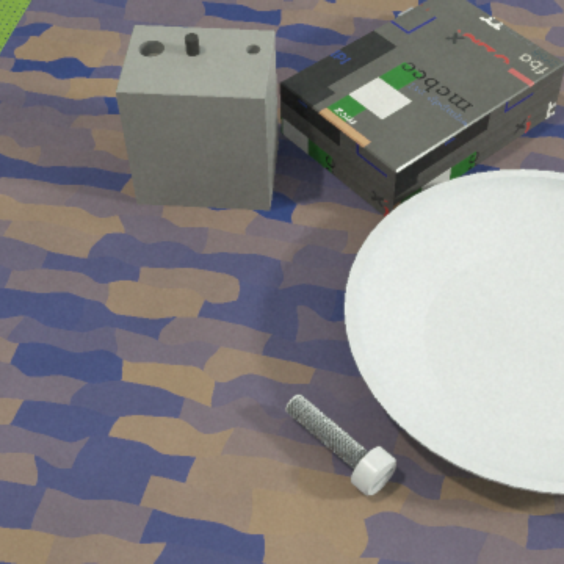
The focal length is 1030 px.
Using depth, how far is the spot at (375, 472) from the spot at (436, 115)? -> ~0.20 m
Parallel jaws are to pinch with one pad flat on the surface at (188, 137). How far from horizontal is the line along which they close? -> ~0 deg
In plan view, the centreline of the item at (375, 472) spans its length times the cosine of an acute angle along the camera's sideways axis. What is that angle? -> ~46 deg
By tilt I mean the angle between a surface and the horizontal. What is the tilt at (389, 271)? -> ~33 deg
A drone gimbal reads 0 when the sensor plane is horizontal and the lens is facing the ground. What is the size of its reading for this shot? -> ~39 deg
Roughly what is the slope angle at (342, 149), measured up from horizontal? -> ~90 deg
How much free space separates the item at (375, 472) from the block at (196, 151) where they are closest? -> ~0.12 m
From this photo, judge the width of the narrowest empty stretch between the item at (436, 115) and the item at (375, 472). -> ~0.12 m
